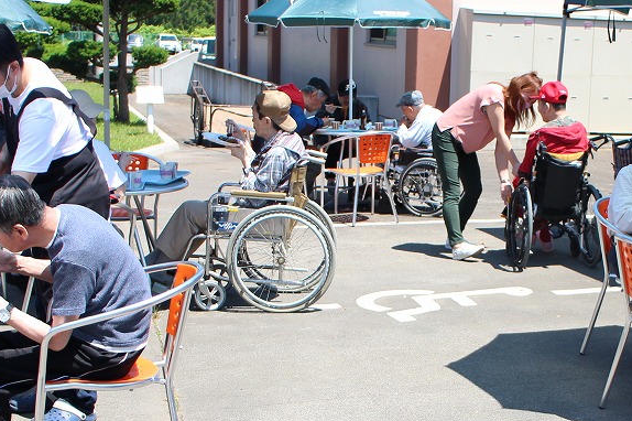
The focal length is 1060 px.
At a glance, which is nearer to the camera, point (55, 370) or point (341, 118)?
point (55, 370)

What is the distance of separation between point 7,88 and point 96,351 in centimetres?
218

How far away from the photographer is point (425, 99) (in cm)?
1976

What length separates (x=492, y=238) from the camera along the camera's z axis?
1053 cm

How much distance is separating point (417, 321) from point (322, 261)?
108 cm

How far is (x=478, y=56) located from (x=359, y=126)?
7076 millimetres

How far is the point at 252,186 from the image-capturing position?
7.74 metres

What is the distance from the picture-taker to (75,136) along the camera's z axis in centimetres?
595

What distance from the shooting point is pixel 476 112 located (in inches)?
358

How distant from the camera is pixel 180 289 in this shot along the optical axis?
4.23 meters

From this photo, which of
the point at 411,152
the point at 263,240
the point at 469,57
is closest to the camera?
the point at 263,240

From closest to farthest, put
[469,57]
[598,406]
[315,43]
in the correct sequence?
1. [598,406]
2. [469,57]
3. [315,43]

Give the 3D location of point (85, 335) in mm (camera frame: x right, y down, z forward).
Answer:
(-903, 498, 4327)

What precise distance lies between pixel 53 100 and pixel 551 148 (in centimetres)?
446

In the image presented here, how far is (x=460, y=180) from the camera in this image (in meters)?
9.49

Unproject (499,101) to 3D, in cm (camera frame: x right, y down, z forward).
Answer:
(154, -92, 895)

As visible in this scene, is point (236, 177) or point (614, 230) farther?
point (236, 177)

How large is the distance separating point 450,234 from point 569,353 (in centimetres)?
300

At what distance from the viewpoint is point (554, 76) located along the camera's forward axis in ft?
63.9

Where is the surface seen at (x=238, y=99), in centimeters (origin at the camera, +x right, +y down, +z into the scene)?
(-217, -315, 3146)

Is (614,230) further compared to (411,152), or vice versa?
(411,152)

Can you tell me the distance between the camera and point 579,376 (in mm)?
6093

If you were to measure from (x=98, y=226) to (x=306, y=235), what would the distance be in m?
4.49
